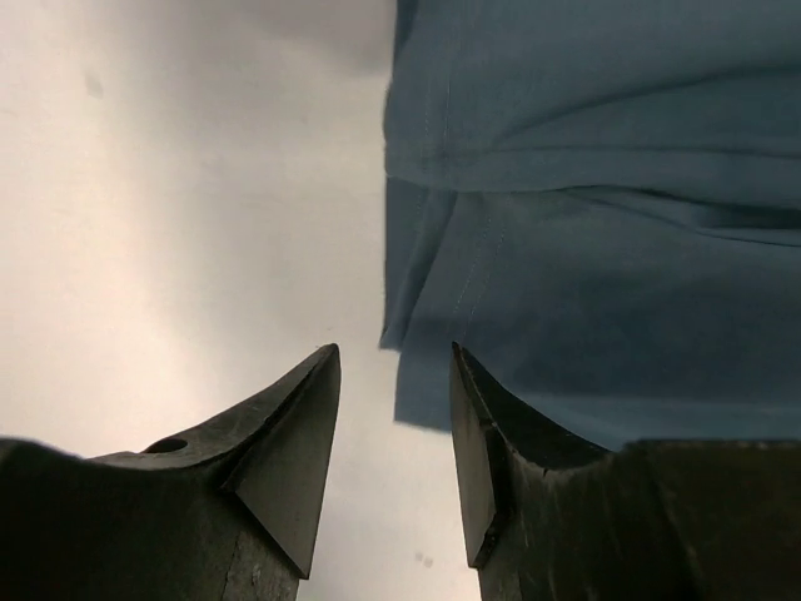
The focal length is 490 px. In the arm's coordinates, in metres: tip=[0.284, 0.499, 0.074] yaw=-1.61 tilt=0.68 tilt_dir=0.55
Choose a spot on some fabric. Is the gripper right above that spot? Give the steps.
Fabric: at (593, 157)
Going straight down, the gripper lands at: (445, 313)
Offset right in the image: about 0.048 m
Offset up in the image: about 0.059 m
Image right, in the arm's axes = (cos(yaw), sin(yaw)) = (cos(-1.61), sin(-1.61)) = (-0.039, -0.999)
Image up, in the arm's axes = (-sin(yaw), cos(yaw)) = (0.999, -0.039)
Move = offset right * image right + offset up * image up = 0.048 * (-0.039, -0.999) + 0.059 * (0.999, -0.039) = (0.057, -0.050) m
Goal = tip + move = (0.284, 0.499) + (0.057, -0.050) = (0.341, 0.449) m
Length of the move = sqrt(0.057^2 + (-0.050)^2) = 0.076 m
Lined up (within 0.02 m)? 0.076 >= 0.02, so no
